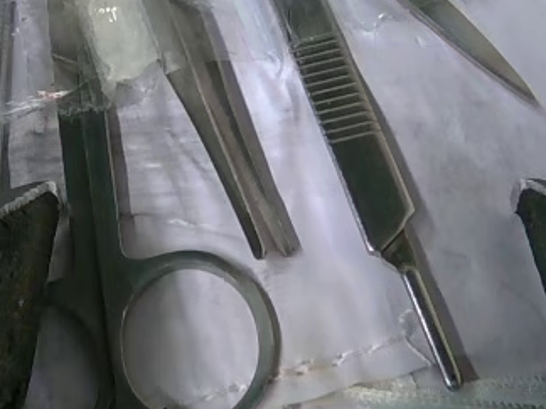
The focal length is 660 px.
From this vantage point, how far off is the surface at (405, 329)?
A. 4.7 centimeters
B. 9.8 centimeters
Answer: B
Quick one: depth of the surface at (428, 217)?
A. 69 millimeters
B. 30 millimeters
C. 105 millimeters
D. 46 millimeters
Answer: C
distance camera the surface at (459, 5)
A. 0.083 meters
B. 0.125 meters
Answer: B
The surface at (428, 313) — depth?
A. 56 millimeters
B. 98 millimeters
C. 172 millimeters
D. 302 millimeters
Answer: B
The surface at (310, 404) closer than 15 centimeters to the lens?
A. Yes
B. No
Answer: A
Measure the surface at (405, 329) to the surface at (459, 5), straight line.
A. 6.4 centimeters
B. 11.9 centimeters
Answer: A
